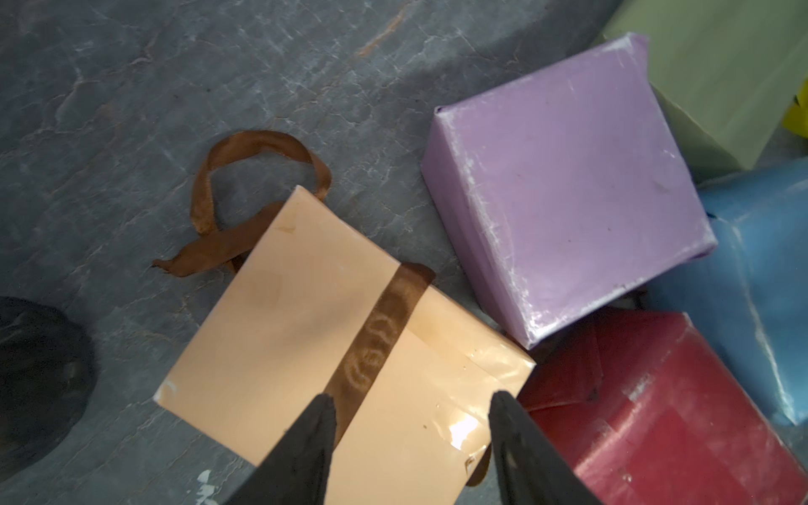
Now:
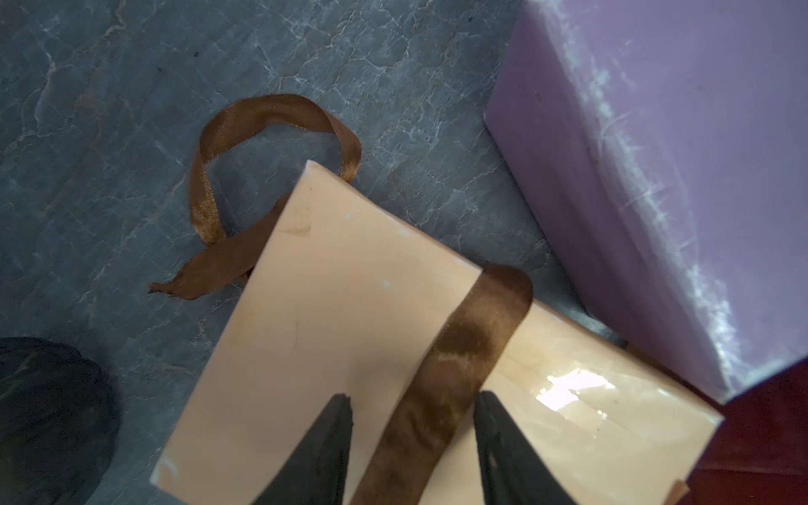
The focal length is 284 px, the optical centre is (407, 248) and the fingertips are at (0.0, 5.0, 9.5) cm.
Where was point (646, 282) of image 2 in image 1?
[493, 277]
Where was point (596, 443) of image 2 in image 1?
[463, 376]
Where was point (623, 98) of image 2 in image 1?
[480, 175]
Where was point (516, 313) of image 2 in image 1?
[420, 288]
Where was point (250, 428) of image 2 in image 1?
[237, 361]
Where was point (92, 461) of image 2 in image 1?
[65, 413]
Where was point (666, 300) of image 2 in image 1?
[501, 288]
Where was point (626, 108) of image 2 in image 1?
[481, 181]
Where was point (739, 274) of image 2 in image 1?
[536, 275]
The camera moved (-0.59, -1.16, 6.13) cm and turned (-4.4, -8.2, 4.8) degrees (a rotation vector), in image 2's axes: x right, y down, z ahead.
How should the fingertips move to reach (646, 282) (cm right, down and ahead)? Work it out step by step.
Match in image 1: (493, 277)
Lens distortion: small
With the camera's turn undone = (493, 277) rotated by (4.4, 8.2, -4.8) degrees = (541, 247)
Shift in x = 541 - 646 = -105 px
Pixels from centre = 541 - 407 = 134 px
Depth = (focal length * move right - pixels from centre * move ahead) / shift = (284 * (-0.59) - 134 * 6.13) / (-105) = (-167.56 - 821.42) / (-105) = -988.98 / (-105) = 9.4 cm
Right of the camera = (x - centre x) * depth / focal length = (646 - 407) * 9.4 / 284 = 7.9 cm
Down from the camera = (y - centre y) * depth / focal length = (282 - 248) * 9.4 / 284 = 1.1 cm
Offset = (right, down, depth) - fingertips = (7.9, 1.1, 9.4) - (0.0, 5.0, 9.5) = (7.9, -3.9, -0.1) cm
Between the fingers? no
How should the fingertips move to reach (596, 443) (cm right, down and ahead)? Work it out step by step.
Match in image 1: (463, 376)
Lens distortion: small
With the camera's turn undone = (463, 376) rotated by (4.4, 8.2, -4.8) degrees = (514, 348)
Shift in y = 348 - 443 = -95 px
Pixels from centre = 348 - 248 = 100 px
Depth = (focal length * move down - pixels from centre * move ahead) / shift = (284 * (-1.16) - 100 * 6.13) / (-95) = (-329.44 - 613) / (-95) = -942.44 / (-95) = 9.9 cm
Right of the camera: about 6.6 cm
Down from the camera: about 6.4 cm
Offset = (right, down, depth) - fingertips = (6.6, 6.4, 9.9) - (0.0, 5.0, 9.5) = (6.6, 1.4, 0.4) cm
Between the fingers? no
